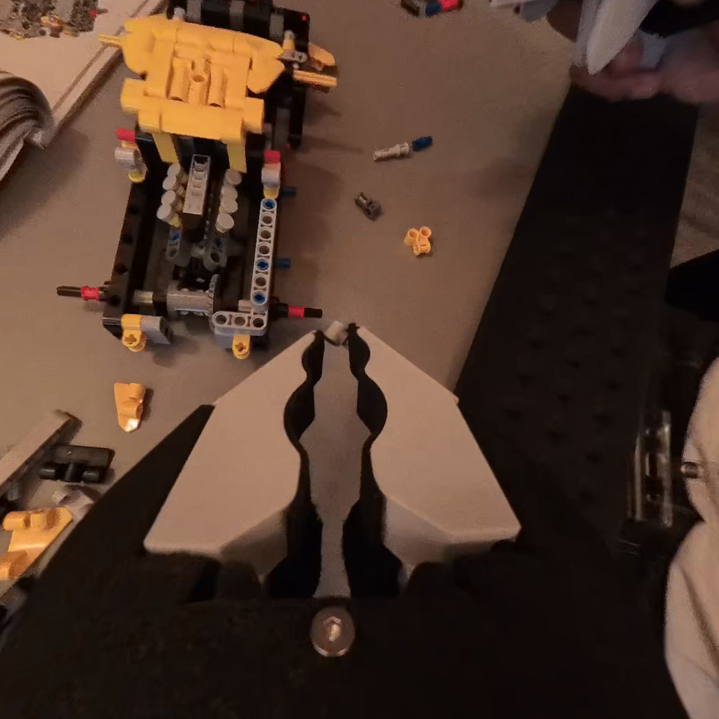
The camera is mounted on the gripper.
Input: Report the depth difference of the yellow-and-black car chassis near (x=203, y=170) with respect to pixel (x=144, y=118). Use a full sentence.
Output: How much farther the yellow-and-black car chassis near (x=203, y=170) is than pixel (x=144, y=118) from the camera: 0.9 inches.
Input: Estimate how far the yellow-and-black car chassis near (x=203, y=170) lies from pixel (x=706, y=109) in the physical scene. Use a full sentence.
Output: Going straight from pixel (x=706, y=109) to the yellow-and-black car chassis near (x=203, y=170) covers 87.4 inches.
Input: How much distance lies between pixel (x=283, y=463) and pixel (x=396, y=415), point to point? Use a full sentence.
Output: The actual distance between pixel (x=283, y=463) and pixel (x=396, y=415) is close to 1.2 inches.
